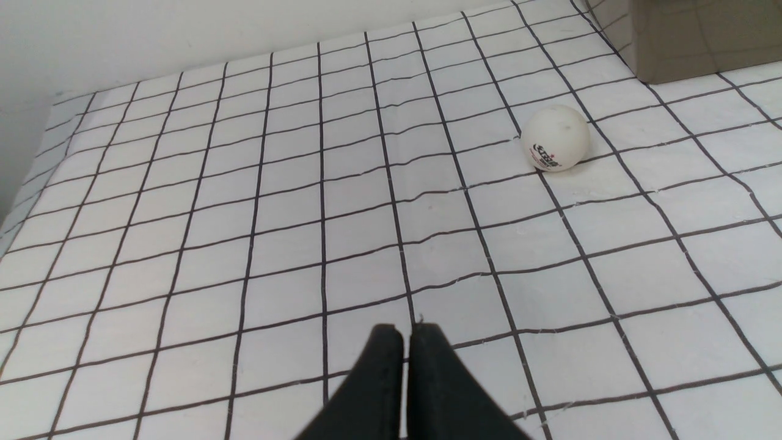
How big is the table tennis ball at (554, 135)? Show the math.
Real size: about 3.8 cm
Endpoints: (541, 109), (570, 167)
Apparent size = sqrt((570 - 541)^2 + (167 - 109)^2) = 65 px
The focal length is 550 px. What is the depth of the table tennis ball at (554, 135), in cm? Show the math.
Depth = focal length * real size / apparent size = 550 * 3.8 / 65 = 32.2 cm
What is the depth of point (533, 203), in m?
0.325
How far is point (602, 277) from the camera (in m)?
0.278
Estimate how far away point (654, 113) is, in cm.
36.4
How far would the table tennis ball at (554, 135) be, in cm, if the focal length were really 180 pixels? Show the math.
Depth = focal length * real size / apparent size = 180 * 3.8 / 65 = 10.5 cm
